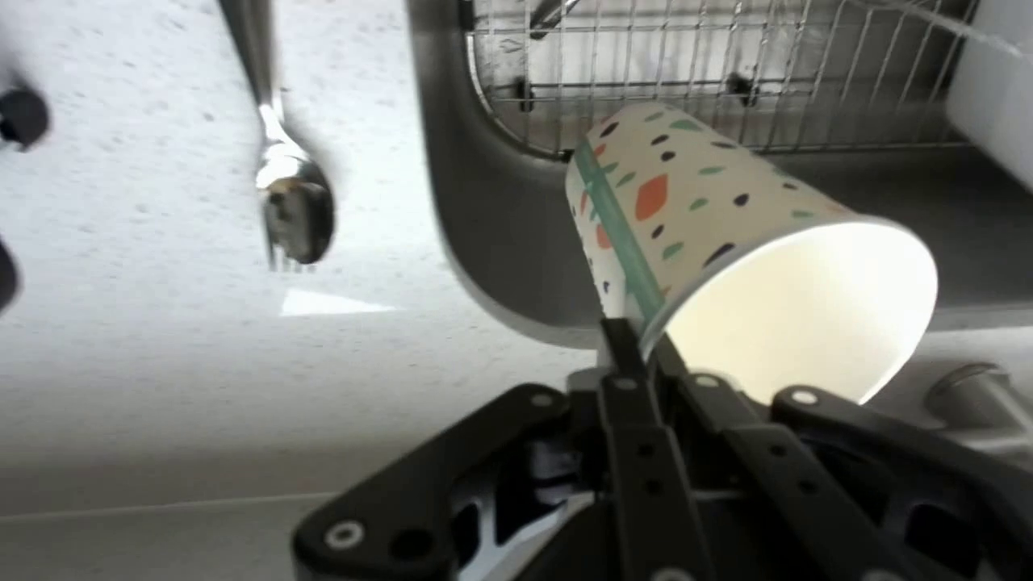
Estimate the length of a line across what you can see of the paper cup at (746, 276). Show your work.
Physical size ≈ 12.1 cm
Edge pixels: (566, 182), (905, 360)
Size in pixels = √((905 − 566)² + (360 − 182)²) = 383 px
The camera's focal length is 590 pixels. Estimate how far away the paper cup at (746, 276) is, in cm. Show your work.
Distance = focal length × physical size ÷ size in pixels = 590 × 12.1 ÷ 383 = 18.6 cm
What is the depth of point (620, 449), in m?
0.10
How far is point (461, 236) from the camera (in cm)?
33.7
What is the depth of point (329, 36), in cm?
23.0
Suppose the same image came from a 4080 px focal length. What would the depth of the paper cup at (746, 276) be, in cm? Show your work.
Distance = focal length × physical size ÷ size in pixels = 4080 × 12.1 ÷ 383 = 128.9 cm
